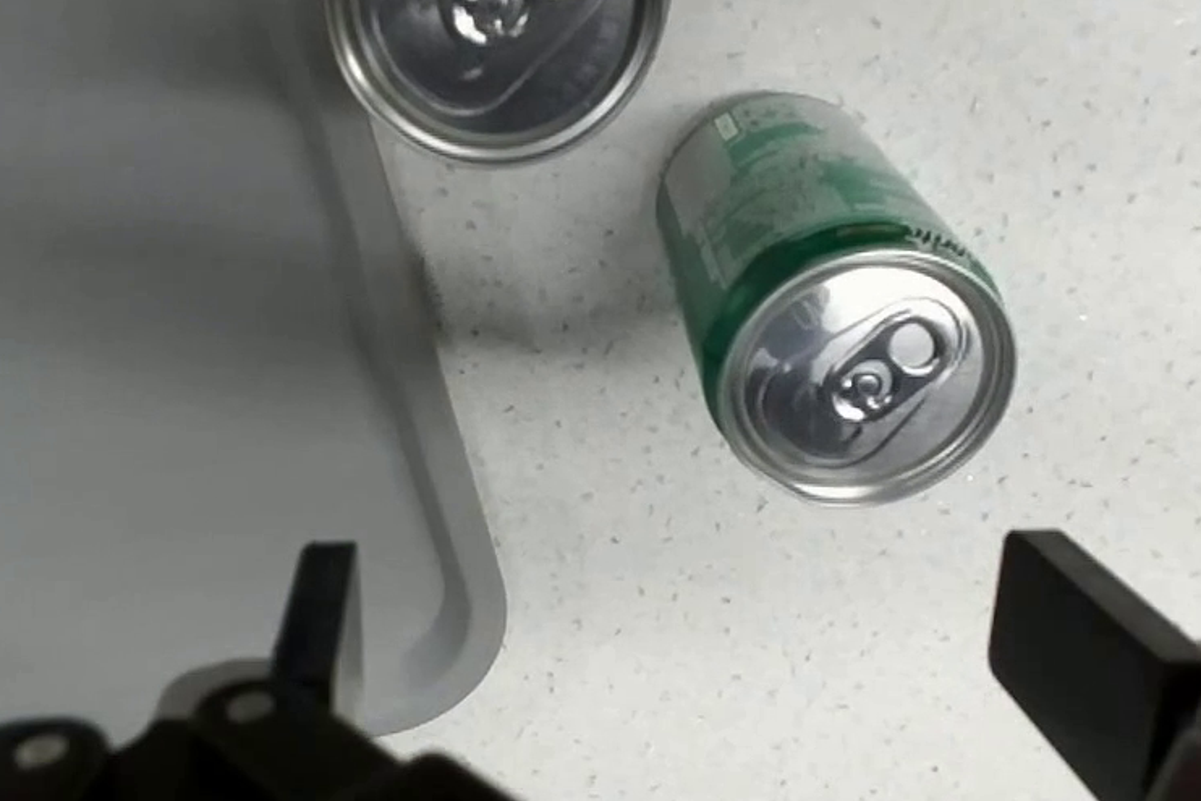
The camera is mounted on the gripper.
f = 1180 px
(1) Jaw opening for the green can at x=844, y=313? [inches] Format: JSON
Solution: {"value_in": 2.1}
